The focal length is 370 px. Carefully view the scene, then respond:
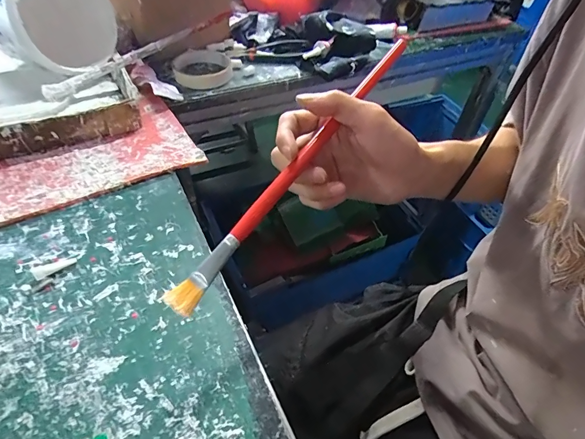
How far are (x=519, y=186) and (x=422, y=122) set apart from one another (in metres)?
1.310

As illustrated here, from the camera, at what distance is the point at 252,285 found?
101.8cm

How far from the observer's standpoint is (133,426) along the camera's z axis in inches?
9.47

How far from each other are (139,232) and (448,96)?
1422 millimetres

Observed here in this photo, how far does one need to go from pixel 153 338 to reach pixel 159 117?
294 mm

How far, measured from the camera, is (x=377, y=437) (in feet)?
1.387

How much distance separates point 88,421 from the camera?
0.789ft

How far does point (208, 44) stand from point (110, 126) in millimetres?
262

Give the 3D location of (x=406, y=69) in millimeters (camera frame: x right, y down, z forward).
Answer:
(205, -270, 675)

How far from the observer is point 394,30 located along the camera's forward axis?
661 mm

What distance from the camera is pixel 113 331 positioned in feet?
0.929

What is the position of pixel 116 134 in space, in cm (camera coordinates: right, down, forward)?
(-20.4, -9.8, 43.3)

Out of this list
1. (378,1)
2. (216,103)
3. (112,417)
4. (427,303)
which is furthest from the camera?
(378,1)

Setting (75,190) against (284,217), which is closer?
(75,190)

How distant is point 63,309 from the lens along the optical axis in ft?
0.957

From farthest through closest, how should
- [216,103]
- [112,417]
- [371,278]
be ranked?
[371,278]
[216,103]
[112,417]

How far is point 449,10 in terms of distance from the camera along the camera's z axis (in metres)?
0.682

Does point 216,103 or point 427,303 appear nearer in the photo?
point 427,303

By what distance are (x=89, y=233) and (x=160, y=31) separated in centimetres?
37.4

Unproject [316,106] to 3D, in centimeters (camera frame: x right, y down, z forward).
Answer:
(1.7, -7.8, 26.0)

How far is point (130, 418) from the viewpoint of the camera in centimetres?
24.4

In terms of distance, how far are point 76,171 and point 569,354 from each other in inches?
18.59

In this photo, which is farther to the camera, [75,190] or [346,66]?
[346,66]
